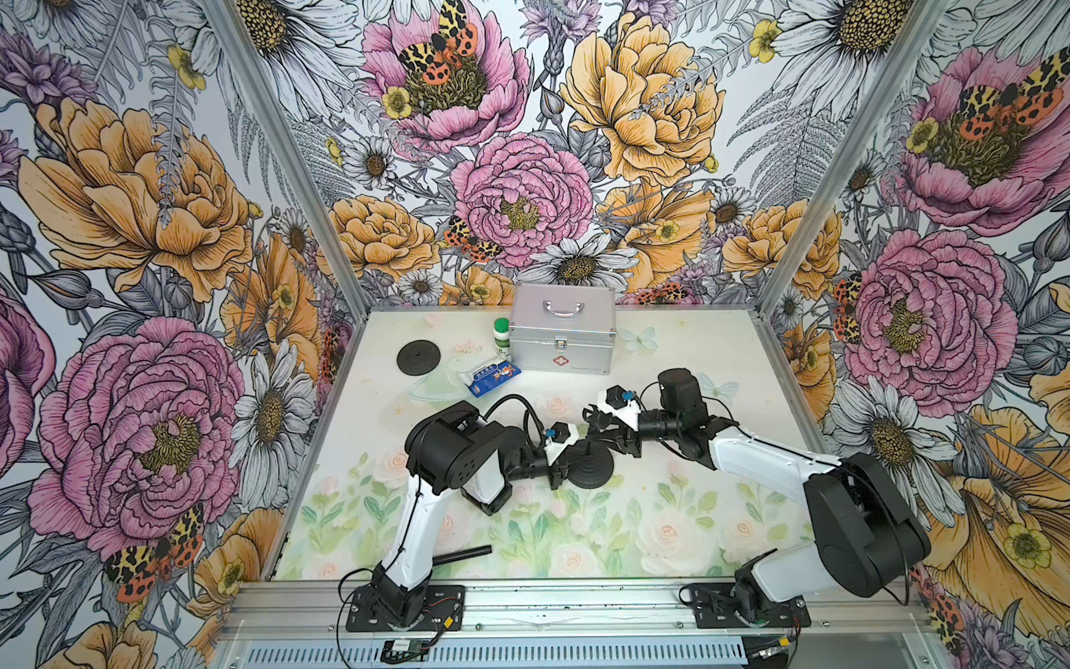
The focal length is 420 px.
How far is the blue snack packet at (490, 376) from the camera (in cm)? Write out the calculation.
Endpoints: (466, 388), (514, 364)
True span ≈ 13.2 cm
Span in the image = sqrt((514 - 466)^2 + (388 - 364)^2) = 54 px
Depth = focal length * true span / span in the image = 420 * 13.2 / 54 = 102.7 cm
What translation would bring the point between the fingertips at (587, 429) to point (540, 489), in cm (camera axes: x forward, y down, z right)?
6.5, 14.0, -9.4
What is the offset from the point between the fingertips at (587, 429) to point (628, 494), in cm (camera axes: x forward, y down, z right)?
5.7, 14.7, 9.1
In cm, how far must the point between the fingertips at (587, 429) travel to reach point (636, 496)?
19.2
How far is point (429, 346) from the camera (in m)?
1.132
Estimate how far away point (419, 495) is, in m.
0.591
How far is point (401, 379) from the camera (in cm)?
108.0
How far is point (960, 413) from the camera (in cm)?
68.9
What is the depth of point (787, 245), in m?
1.116
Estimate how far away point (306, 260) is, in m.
1.001
